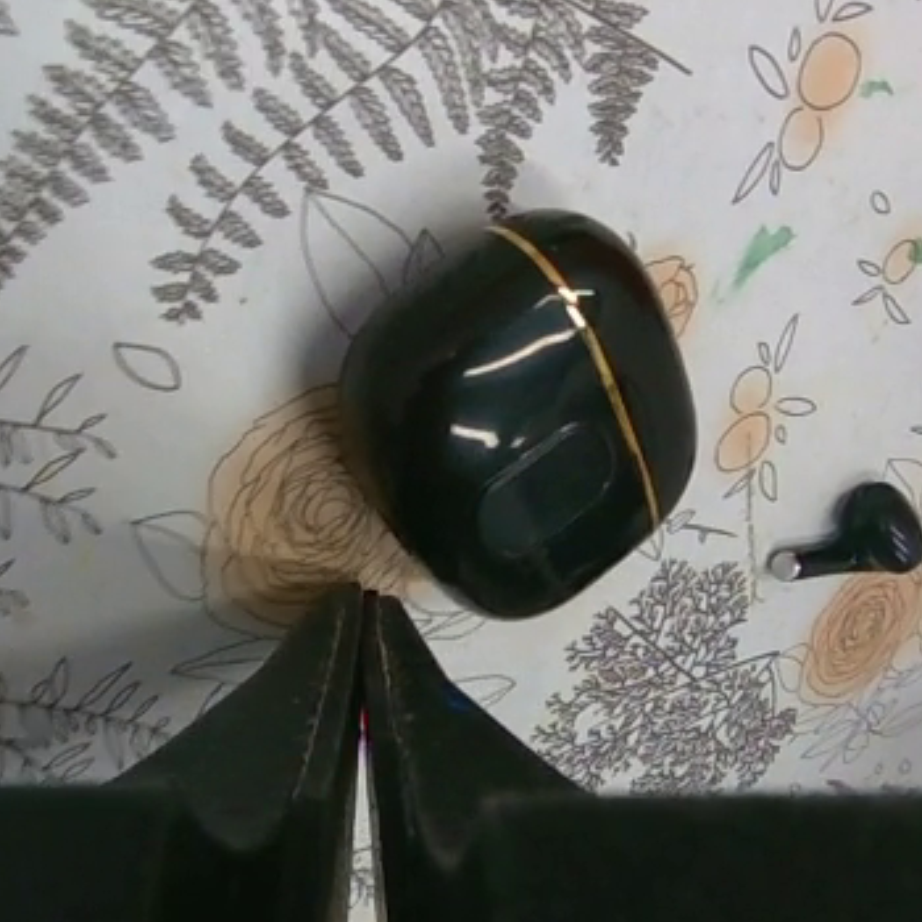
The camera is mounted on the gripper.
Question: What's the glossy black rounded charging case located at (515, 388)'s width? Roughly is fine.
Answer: Probably around 4 centimeters.

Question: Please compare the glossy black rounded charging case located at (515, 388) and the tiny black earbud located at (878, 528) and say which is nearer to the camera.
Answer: Closer: the glossy black rounded charging case

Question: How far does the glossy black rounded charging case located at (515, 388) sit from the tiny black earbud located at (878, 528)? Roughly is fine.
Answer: Close to 12 centimeters.

